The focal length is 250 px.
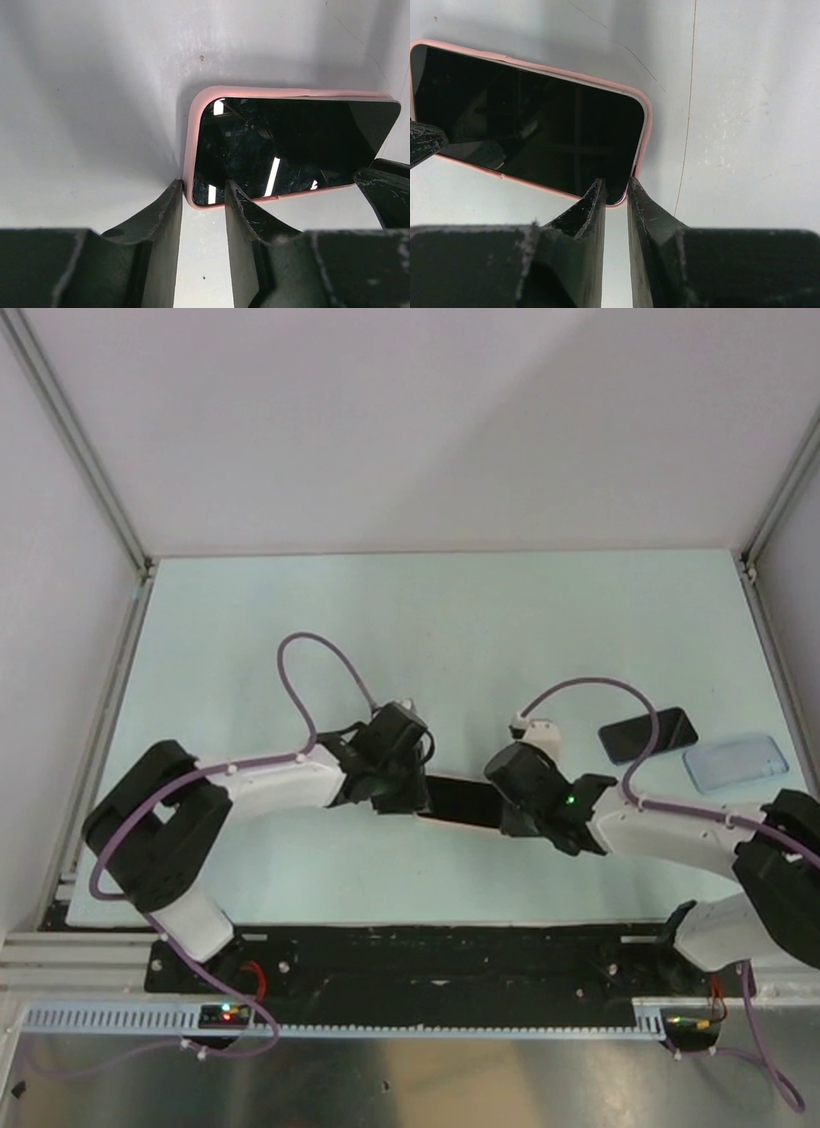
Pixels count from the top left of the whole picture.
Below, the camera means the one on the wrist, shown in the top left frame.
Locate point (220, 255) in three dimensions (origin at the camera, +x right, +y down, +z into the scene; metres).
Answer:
(0.012, 0.078, 0.191)

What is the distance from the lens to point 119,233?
0.230ft

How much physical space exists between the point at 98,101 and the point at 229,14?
7.2 centimetres

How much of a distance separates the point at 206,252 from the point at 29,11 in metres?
0.168

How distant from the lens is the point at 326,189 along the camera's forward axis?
18.8 cm

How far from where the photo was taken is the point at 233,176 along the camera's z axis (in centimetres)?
14.7

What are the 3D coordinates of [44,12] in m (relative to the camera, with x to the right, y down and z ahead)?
(-0.060, -0.053, 0.092)

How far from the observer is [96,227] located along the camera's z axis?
141mm

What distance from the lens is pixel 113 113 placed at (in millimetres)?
117

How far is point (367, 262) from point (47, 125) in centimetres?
12.2

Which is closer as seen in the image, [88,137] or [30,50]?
[30,50]

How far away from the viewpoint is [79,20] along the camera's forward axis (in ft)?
0.317

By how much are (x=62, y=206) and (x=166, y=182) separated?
0.055 metres

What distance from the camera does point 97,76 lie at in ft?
0.352

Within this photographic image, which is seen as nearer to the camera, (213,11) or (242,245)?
(242,245)

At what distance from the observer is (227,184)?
14.0cm

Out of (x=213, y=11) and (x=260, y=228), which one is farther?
(x=213, y=11)
